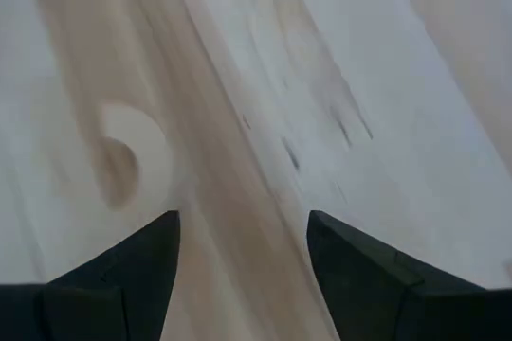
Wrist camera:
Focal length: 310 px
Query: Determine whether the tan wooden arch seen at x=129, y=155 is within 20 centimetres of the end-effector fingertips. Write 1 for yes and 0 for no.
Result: 1
